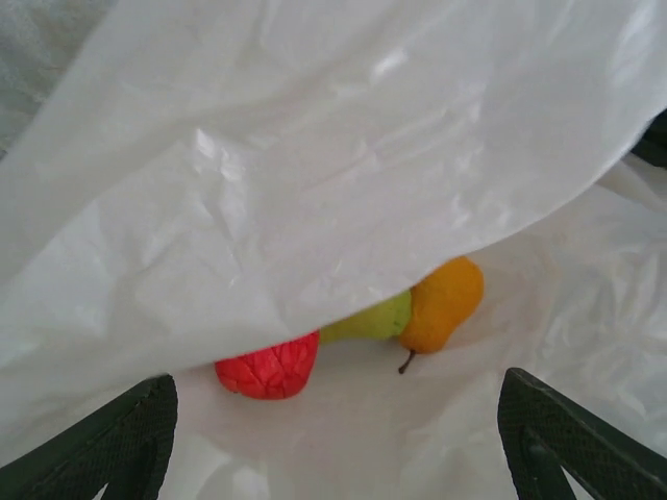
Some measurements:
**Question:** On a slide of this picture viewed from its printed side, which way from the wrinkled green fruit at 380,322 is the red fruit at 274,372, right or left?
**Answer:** left

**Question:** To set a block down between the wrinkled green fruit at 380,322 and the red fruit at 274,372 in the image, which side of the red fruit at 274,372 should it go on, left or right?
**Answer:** right

